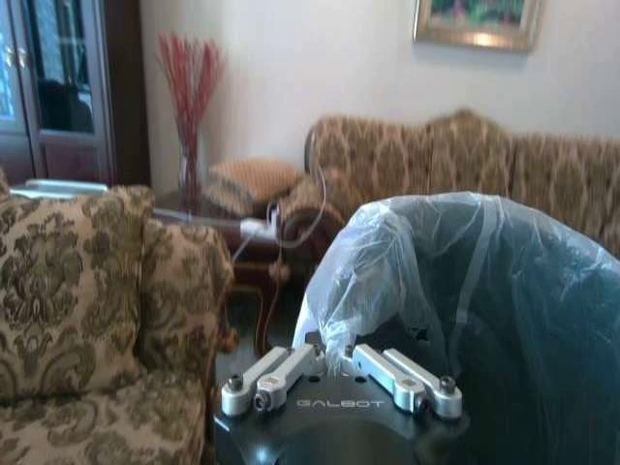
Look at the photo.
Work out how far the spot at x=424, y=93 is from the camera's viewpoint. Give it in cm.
213.7 centimetres
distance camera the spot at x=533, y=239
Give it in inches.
9.2 inches
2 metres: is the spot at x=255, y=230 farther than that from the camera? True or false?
false
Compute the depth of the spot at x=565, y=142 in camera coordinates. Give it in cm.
194.5 centimetres
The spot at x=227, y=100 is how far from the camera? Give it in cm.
212.6 centimetres
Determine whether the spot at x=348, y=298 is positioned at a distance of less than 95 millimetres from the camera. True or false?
false
